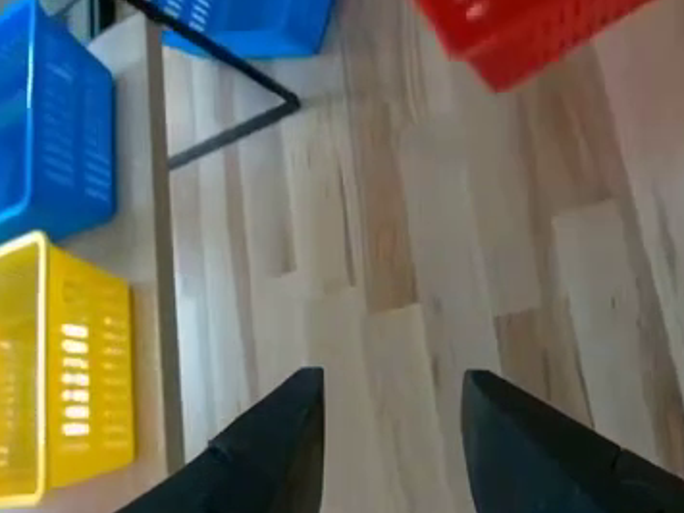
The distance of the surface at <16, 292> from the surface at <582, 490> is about 33.2 cm.
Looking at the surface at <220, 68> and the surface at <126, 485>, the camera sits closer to the surface at <126, 485>.
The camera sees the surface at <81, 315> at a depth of 28.1 cm.
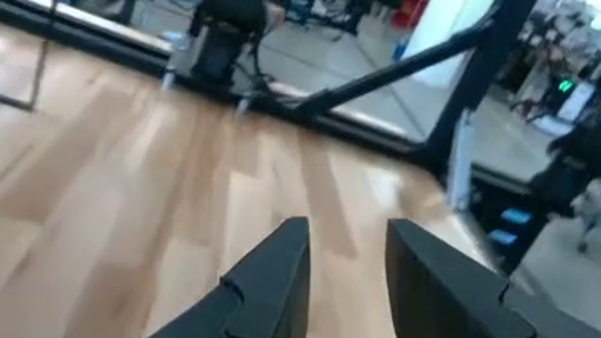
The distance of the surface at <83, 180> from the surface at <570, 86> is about 472.4 cm.
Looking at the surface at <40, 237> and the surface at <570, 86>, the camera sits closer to the surface at <40, 237>.
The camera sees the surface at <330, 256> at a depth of 48.1 cm.
